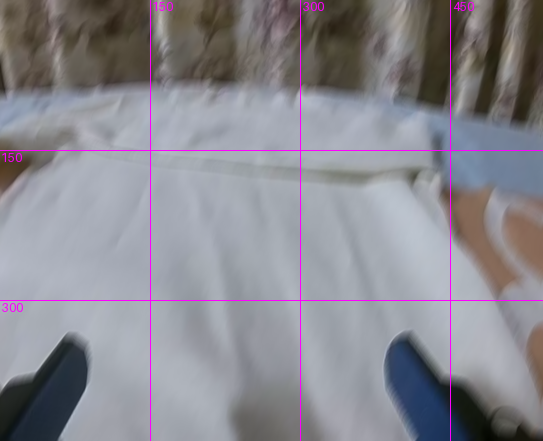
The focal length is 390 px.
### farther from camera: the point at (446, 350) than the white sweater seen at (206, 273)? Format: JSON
{"answer": false}

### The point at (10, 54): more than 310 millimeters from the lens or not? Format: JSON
{"answer": true}

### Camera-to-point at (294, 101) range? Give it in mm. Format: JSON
{"answer_mm": 482}

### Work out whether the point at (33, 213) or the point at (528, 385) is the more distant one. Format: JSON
{"answer": "point at (33, 213)"}

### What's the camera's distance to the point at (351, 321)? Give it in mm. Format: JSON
{"answer_mm": 201}

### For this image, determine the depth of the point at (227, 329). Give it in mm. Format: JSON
{"answer_mm": 191}

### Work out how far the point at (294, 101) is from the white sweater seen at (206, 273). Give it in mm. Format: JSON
{"answer_mm": 322}

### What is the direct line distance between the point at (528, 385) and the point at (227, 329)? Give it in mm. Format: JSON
{"answer_mm": 159}

